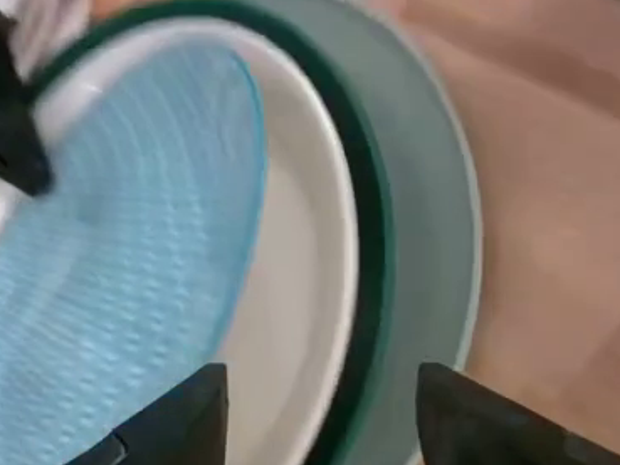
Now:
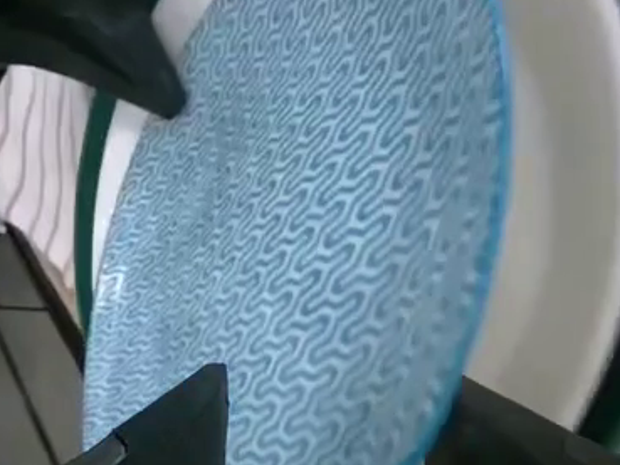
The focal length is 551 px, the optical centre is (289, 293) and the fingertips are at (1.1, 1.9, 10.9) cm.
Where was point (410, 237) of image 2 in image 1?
[218, 298]
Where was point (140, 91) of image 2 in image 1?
[11, 171]
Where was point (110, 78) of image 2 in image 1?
out of view
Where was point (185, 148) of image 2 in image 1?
[52, 225]
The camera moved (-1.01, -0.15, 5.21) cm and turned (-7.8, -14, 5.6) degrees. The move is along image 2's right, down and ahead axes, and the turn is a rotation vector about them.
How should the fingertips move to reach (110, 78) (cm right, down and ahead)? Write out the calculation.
In image 1: out of view, so can't triangulate
Depth by eye ≈ 21.9 cm
Right of the camera ≈ -7.2 cm
Down from the camera ≈ -8.7 cm
From the fingertips = (right, down, depth) - fingertips = (-7.2, -8.7, 21.9) - (1.1, 1.9, 10.9) = (-8.3, -10.6, 11.0) cm
Is that point where the fingertips would close? no
